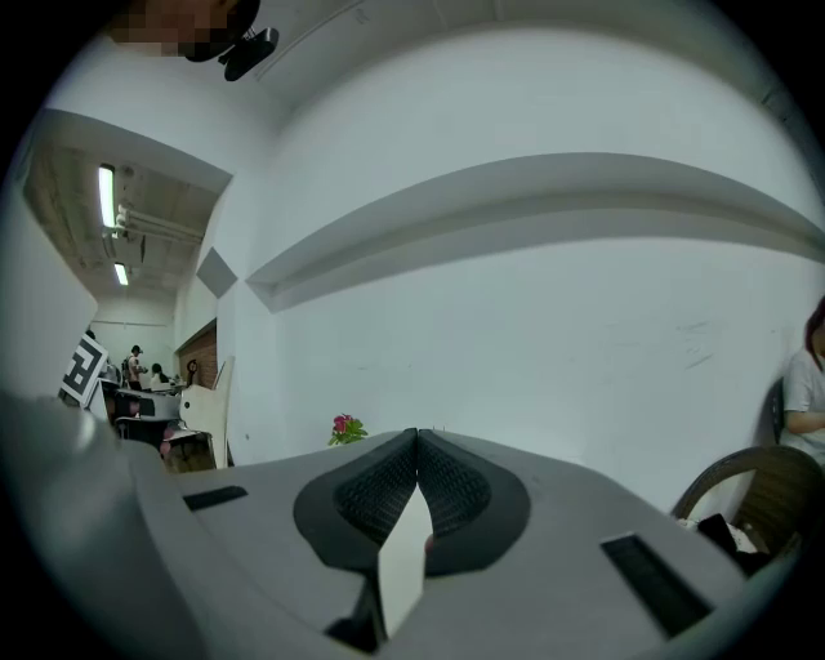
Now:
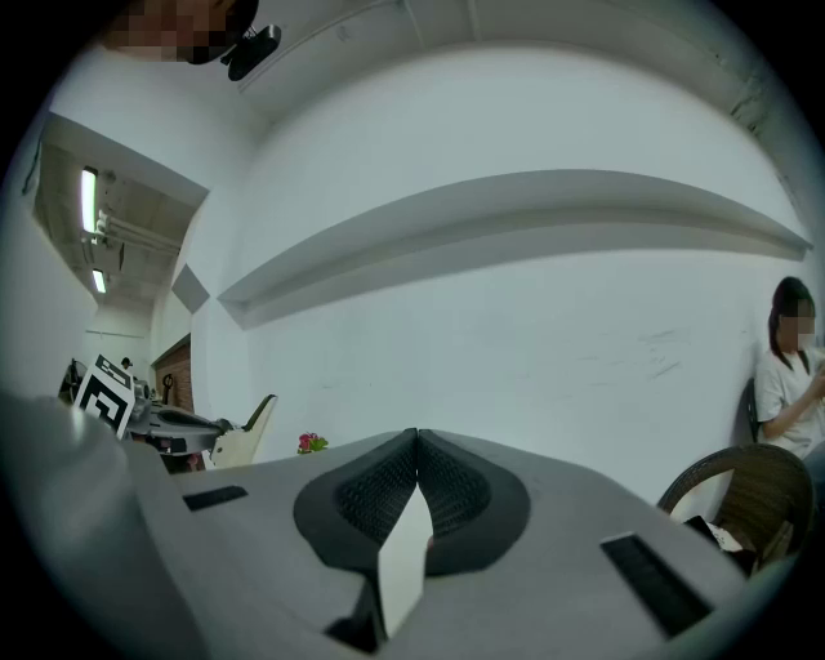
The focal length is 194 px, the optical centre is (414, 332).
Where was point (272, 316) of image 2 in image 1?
[301, 298]
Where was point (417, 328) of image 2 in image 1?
[458, 307]
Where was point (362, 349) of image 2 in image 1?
[400, 330]
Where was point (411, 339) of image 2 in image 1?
[453, 319]
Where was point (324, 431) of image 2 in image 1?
[357, 413]
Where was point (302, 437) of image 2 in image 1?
[337, 419]
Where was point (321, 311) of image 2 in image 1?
[355, 291]
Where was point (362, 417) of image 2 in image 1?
[399, 398]
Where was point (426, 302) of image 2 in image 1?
[467, 281]
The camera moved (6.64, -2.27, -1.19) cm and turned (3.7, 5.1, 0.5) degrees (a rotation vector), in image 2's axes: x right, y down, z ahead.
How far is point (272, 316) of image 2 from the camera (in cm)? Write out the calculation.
Same point in image 1: (301, 298)
Lens distortion: too large to triangulate
Estimated depth ~ 74.6 cm
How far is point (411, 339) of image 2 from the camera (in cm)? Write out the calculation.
Same point in image 1: (453, 319)
Lens distortion: small
Without the rotation = (453, 319) rotated by (-3.7, -5.1, -0.5) degrees = (435, 331)
Parallax in x = 435 - 411 = 24 px
Pixels from centre = 435 - 414 = 21 px
Depth = (focal length * move right - pixels from centre * move ahead) / parallax = (194 * 6.64 - 21 * (-1.19)) / 24 = (1288.16 - (-24.99)) / 24 = 1313.15 / 24 = 54.7 cm
